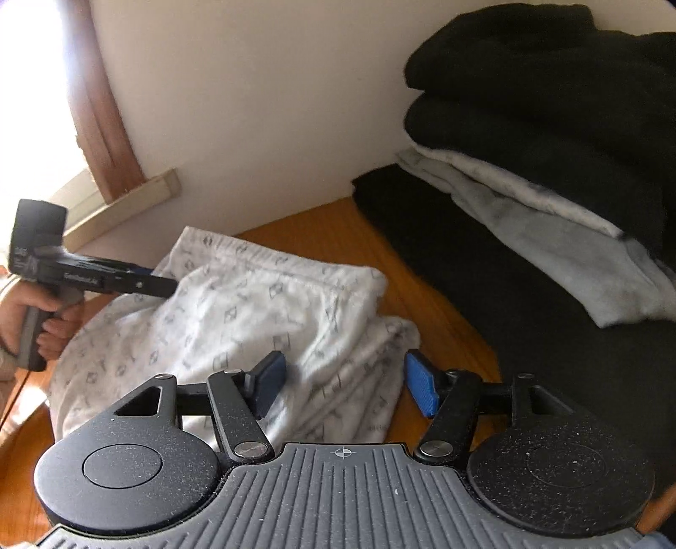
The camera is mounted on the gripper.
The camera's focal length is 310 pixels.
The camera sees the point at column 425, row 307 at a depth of 19.3 centimeters.
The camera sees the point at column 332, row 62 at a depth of 29.5 centimeters.
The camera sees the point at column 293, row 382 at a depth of 12.1 centimeters.
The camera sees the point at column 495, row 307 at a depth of 15.8 centimeters.
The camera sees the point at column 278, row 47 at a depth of 27.4 centimeters.
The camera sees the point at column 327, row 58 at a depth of 29.2 centimeters.
